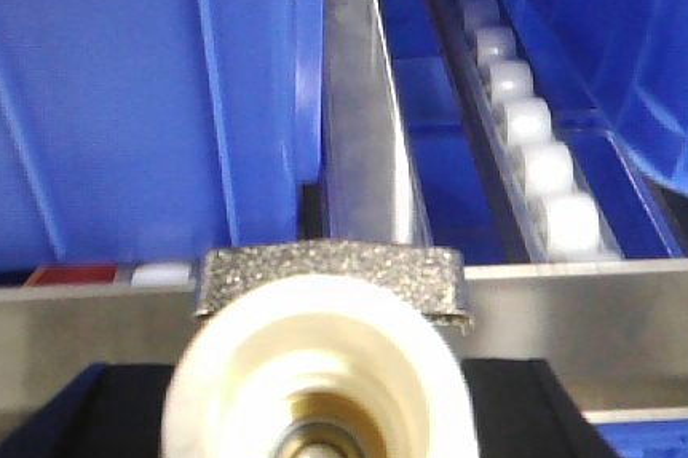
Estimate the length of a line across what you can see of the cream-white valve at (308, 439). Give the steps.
True span: about 3.4 cm
Edges: (162, 439), (476, 439)
Span in the image = 476 - 162 = 314 px
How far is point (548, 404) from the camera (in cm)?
9.5
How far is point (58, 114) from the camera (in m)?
0.25
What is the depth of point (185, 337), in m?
0.32
